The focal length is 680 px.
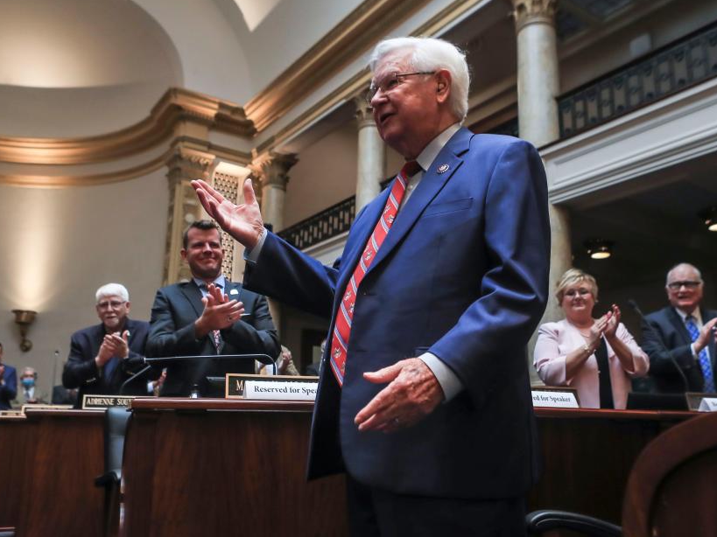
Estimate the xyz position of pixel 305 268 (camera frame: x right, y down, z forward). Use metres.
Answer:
(-0.12, 0.00, 1.48)

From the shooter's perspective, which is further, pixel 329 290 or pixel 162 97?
pixel 162 97

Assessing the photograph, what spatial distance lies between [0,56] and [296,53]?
18.9 ft

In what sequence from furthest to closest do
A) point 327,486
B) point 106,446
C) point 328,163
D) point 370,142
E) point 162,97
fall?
point 328,163, point 162,97, point 370,142, point 106,446, point 327,486

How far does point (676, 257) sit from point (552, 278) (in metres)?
3.48

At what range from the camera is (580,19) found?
9034 mm

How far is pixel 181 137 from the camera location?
1139cm

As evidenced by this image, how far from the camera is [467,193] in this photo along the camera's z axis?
3.93 ft

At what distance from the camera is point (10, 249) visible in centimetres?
1222

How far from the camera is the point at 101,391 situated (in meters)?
3.29

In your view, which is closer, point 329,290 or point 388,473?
point 388,473

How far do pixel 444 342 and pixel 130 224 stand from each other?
482 inches

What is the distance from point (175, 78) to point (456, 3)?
603 cm

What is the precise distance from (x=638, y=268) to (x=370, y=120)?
4.40 meters

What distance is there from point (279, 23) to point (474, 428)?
36.9 ft

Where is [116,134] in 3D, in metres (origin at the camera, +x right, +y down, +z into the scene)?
(-4.50, -2.50, 12.58)

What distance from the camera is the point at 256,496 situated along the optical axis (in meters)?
1.77

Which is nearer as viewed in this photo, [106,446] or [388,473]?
[388,473]

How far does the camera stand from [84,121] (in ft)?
42.6

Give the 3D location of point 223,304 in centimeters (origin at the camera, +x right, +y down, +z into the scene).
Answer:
(-40, 11, 200)

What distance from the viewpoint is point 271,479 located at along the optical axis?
1.79 m

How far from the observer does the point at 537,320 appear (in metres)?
1.07

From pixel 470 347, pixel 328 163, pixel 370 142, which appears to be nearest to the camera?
pixel 470 347
